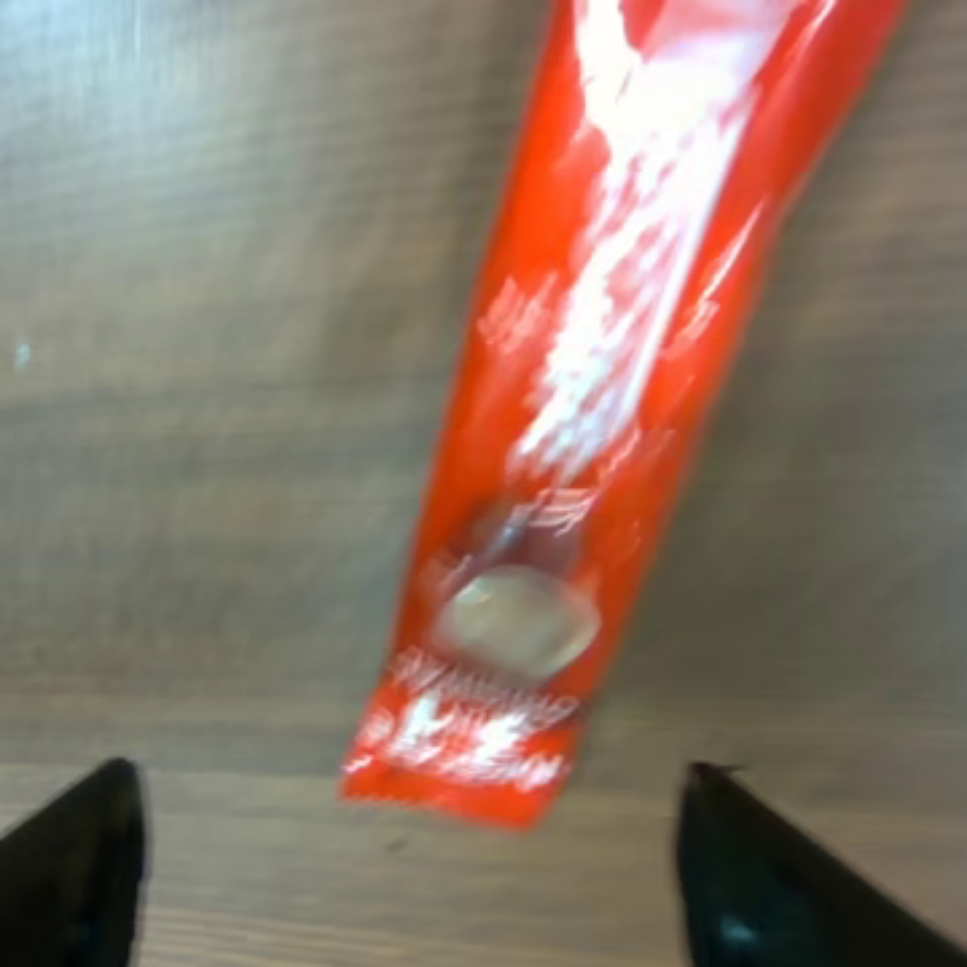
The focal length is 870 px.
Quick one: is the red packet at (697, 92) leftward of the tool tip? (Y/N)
N.

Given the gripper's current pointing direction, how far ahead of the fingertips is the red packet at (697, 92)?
I'd say 1.1cm.

